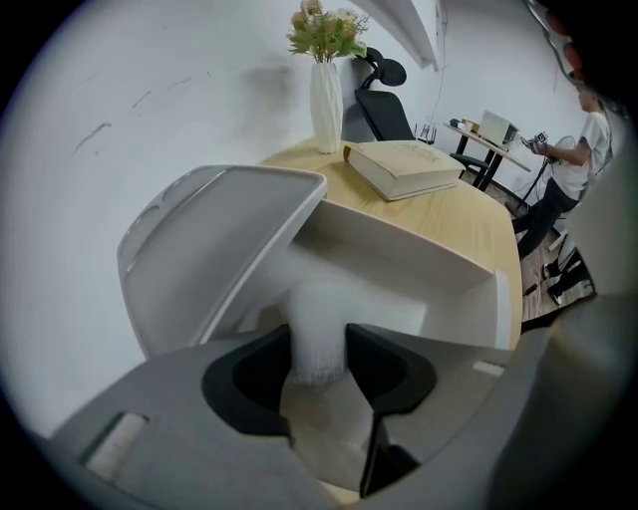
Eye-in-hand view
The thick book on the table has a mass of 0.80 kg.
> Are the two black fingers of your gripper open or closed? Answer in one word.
Open
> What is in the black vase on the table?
The vase is white; it holds flowers.
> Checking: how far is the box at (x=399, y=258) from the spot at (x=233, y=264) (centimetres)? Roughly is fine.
16 centimetres
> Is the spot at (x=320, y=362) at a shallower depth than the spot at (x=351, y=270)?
Yes
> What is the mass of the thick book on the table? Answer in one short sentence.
The book has a mass of 0.80 kg.
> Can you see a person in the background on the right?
Yes, wearing a white top.
